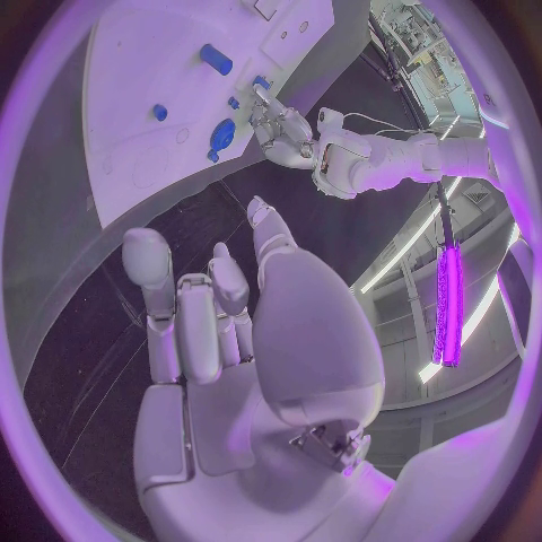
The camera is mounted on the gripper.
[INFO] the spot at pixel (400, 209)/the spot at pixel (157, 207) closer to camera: the spot at pixel (157, 207)
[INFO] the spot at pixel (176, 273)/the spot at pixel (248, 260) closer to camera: the spot at pixel (176, 273)
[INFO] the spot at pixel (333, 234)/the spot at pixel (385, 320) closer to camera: the spot at pixel (333, 234)
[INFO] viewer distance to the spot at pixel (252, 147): 0.437 metres
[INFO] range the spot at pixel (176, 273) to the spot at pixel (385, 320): 3.339 metres
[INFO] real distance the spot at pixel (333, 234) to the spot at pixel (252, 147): 0.867 metres
